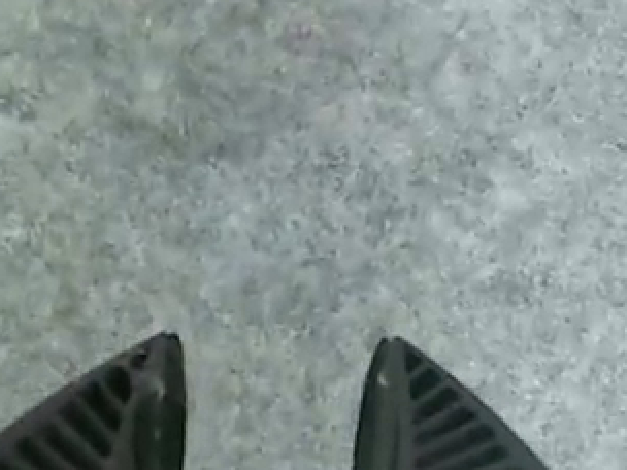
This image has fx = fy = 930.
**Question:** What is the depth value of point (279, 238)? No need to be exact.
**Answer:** Depth: 17 cm.

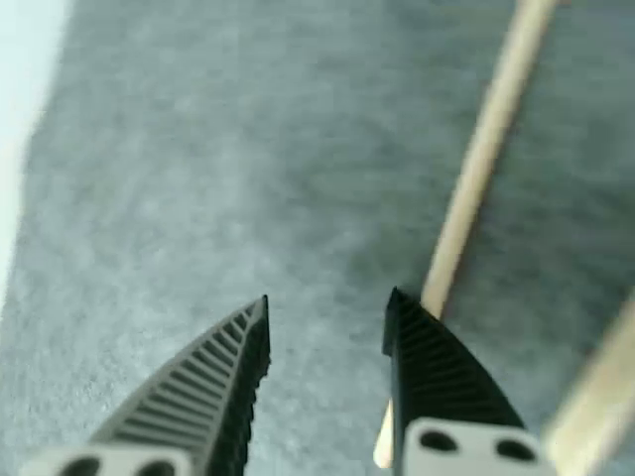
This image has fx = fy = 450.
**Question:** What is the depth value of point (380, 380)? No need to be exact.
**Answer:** Depth: 13 cm.

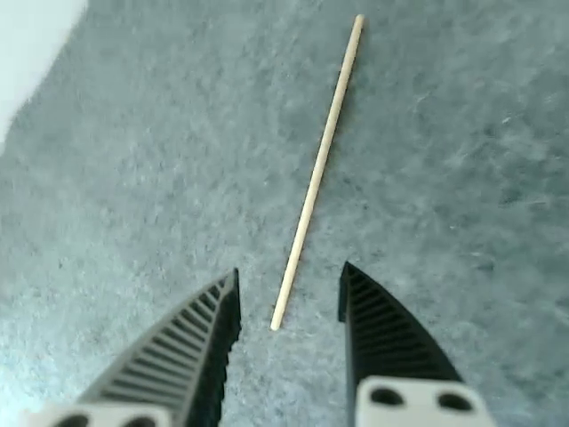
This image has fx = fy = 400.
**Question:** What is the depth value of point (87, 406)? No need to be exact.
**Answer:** Depth: 7 cm.

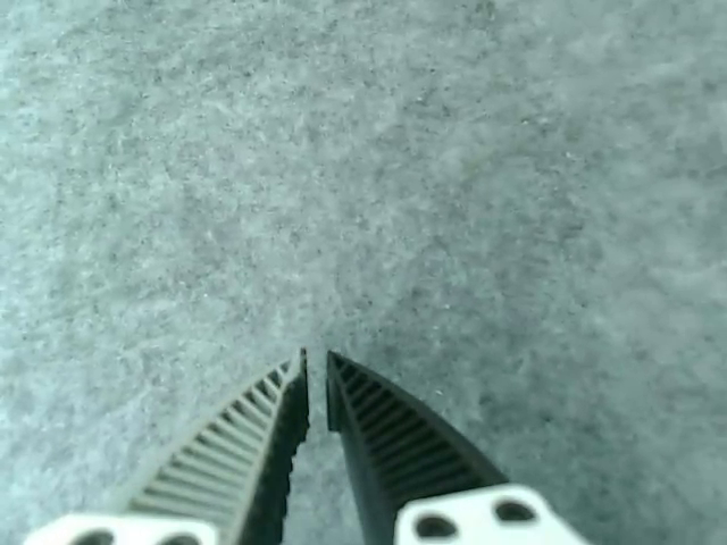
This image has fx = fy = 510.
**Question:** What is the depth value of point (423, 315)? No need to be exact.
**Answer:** Depth: 15 cm.

